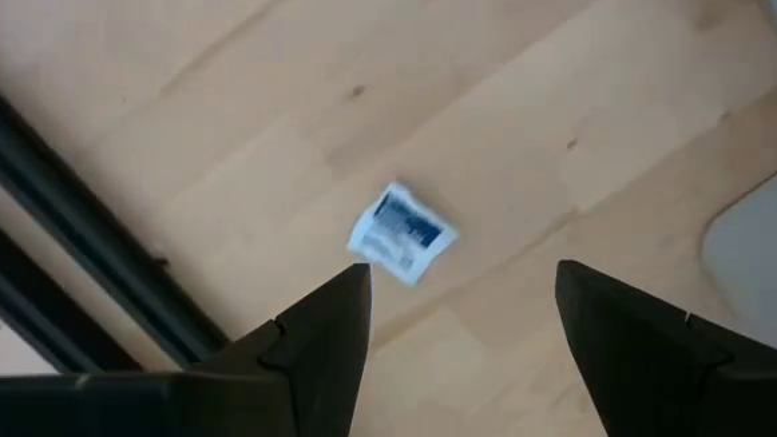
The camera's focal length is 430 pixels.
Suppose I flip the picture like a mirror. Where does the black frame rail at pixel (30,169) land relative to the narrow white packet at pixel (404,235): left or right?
right
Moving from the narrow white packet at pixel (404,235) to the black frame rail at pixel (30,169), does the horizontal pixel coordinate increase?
no
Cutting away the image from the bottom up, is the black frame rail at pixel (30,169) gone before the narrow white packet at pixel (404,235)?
no
